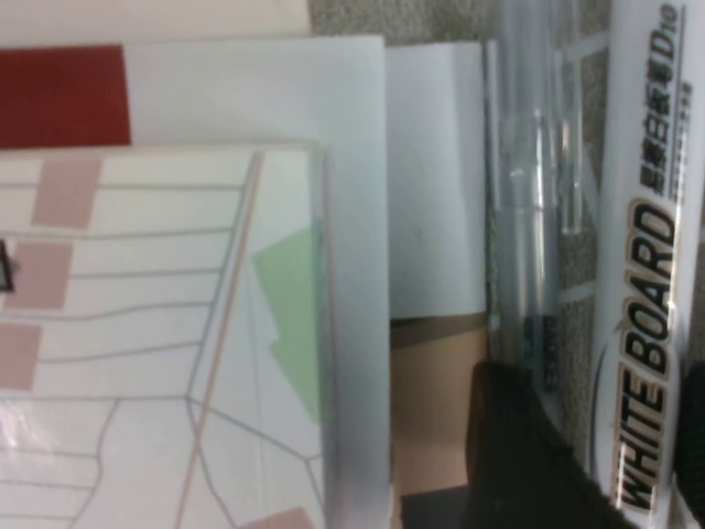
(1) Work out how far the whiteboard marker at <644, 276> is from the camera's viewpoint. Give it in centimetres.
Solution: 10.9 centimetres or so.
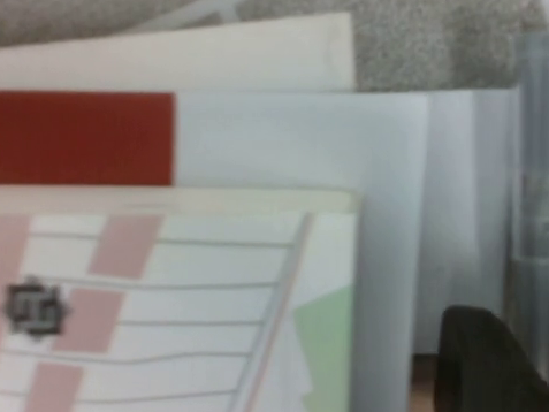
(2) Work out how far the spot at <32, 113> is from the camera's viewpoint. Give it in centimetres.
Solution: 10.2 centimetres or so.
